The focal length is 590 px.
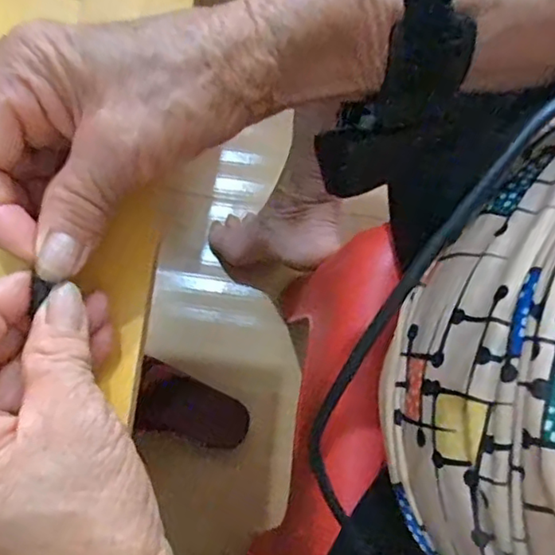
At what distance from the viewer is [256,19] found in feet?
0.735

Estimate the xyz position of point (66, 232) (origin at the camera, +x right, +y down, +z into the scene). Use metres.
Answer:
(-0.076, -0.016, 0.210)

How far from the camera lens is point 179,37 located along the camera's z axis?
0.211m

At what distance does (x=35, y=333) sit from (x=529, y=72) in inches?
9.13

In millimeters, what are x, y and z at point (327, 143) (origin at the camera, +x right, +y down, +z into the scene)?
(23, -63, 294)

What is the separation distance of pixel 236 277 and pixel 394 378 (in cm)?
47.7

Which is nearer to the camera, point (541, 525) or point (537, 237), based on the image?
point (541, 525)

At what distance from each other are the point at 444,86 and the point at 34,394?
8.42 inches

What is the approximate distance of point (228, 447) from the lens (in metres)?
0.694

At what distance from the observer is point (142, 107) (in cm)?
20.4

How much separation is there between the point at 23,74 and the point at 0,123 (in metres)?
0.018

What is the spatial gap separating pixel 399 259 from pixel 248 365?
1.132ft

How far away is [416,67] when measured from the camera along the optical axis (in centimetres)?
27.0

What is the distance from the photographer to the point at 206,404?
0.706 meters

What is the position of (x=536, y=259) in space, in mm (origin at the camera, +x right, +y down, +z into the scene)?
(108, -7, 261)

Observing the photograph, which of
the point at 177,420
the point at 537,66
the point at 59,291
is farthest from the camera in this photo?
the point at 177,420

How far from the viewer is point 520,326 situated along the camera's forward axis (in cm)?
24.8

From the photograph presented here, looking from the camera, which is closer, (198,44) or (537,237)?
(198,44)

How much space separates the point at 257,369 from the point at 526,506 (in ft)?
1.749

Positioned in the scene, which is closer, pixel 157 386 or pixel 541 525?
pixel 541 525

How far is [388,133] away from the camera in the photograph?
0.289 meters

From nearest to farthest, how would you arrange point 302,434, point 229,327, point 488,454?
point 488,454 < point 302,434 < point 229,327

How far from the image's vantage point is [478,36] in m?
0.261
